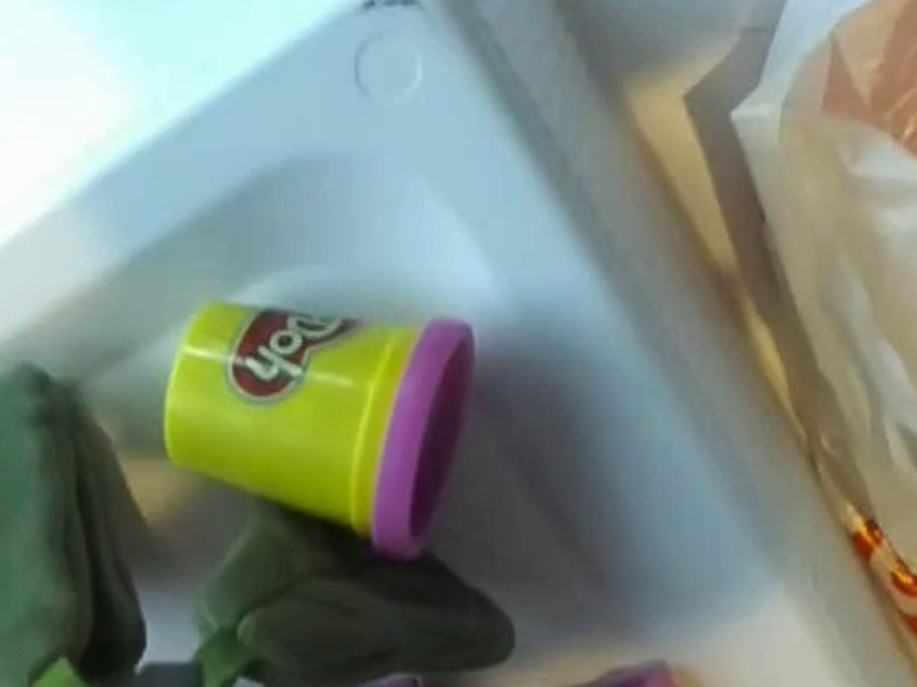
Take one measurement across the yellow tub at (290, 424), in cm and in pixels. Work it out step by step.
Actual span ~ 4.0 cm
Edge pixels: (293, 507), (334, 316)
Span in pixels = sqrt((334 - 293)**2 + (507 - 316)**2) = 195 px
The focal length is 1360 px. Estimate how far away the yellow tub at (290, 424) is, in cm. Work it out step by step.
Distance from the camera = focal length * actual span / span in pixels = 1360 * 4.0 / 195 = 27.9 cm
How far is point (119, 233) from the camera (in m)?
0.302
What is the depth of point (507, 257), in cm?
28.6
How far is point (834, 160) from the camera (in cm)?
35.0
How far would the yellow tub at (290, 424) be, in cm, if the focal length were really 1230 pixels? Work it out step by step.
Distance from the camera = focal length * actual span / span in pixels = 1230 * 4.0 / 195 = 25.2 cm
